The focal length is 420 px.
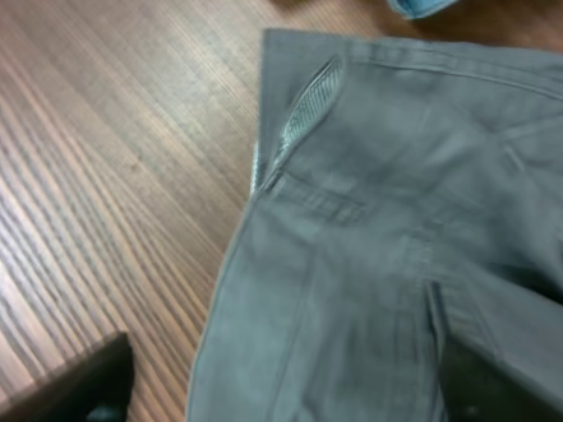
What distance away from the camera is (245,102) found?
0.232m

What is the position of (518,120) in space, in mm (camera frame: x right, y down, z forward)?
(135, -52, 231)

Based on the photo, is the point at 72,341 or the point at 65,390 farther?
the point at 72,341

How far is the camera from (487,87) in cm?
23.3

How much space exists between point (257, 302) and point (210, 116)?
10.6 centimetres

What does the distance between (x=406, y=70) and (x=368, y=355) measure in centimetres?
16.1

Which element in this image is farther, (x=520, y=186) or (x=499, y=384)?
(x=520, y=186)

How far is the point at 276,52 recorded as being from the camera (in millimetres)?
234

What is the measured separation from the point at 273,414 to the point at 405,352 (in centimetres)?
7.9

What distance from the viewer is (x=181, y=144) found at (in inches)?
9.09

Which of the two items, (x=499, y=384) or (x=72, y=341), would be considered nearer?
(x=499, y=384)

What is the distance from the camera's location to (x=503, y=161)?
22.7 centimetres

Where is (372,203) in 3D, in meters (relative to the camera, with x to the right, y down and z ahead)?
(0.051, -0.004, 0.231)

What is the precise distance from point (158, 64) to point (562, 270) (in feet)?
0.826

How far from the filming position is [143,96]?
0.231 m

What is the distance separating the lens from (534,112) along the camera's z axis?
231mm

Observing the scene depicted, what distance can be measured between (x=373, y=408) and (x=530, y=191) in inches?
5.83

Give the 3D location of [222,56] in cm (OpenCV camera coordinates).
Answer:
(-3.3, -8.7, 23.3)

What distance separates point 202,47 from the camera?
0.233m

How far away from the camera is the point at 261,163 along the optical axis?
0.758 ft

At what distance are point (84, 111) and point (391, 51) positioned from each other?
0.574 ft
